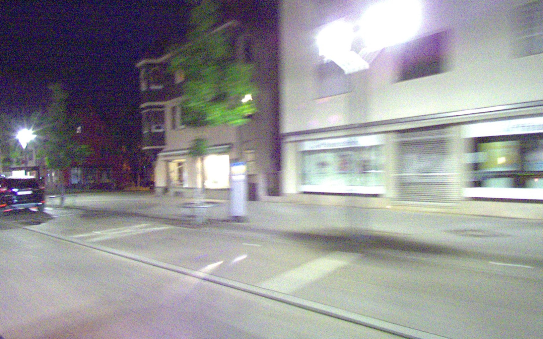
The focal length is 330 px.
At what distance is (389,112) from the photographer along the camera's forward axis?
38.8 feet

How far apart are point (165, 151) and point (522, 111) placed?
19.4 meters

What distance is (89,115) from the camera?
1790 inches

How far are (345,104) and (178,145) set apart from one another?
41.0 feet

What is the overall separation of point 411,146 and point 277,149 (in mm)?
9536

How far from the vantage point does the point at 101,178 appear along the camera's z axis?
4691cm

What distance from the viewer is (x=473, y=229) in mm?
7787

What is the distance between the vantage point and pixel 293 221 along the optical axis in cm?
963

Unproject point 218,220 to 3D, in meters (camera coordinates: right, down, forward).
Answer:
(-1.65, 1.53, 10.20)

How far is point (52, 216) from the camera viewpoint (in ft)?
43.5

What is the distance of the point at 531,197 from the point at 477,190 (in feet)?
4.16

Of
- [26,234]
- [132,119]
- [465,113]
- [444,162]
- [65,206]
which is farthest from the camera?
[132,119]

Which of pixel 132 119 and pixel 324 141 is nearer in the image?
pixel 324 141

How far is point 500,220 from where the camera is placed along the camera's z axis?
875 centimetres

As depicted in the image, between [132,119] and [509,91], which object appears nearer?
[509,91]

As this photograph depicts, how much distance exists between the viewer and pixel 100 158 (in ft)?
152

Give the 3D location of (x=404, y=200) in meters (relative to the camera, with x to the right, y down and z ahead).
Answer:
(4.63, 1.05, 11.72)

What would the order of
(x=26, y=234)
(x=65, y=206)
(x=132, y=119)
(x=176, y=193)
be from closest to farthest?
(x=26, y=234)
(x=65, y=206)
(x=176, y=193)
(x=132, y=119)

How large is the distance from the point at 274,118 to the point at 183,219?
10.5 meters

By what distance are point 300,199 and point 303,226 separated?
19.0 ft

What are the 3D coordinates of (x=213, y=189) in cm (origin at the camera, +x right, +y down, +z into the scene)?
(-334, 111, 1891)

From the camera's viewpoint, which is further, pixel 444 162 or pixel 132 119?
pixel 132 119

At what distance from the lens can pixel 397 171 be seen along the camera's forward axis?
38.9ft
